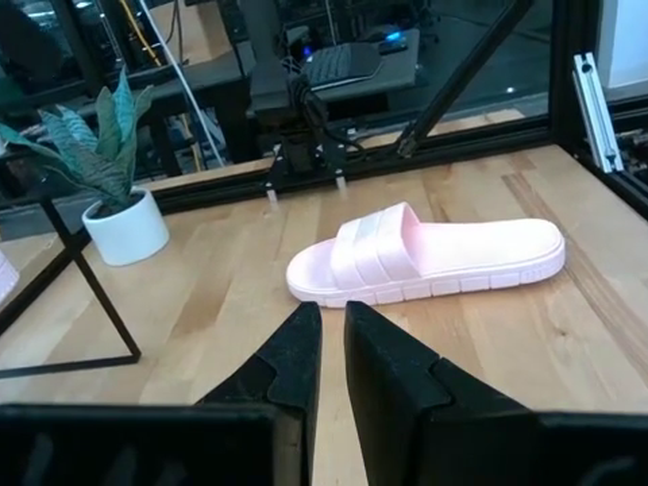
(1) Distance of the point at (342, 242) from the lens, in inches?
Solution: 17.1 inches
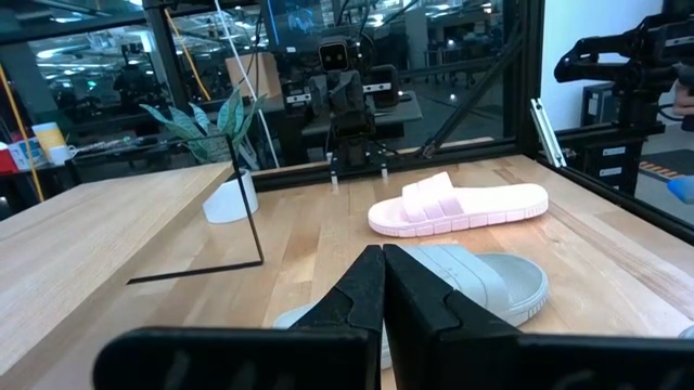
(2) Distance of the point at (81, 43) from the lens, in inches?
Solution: 101.5 inches
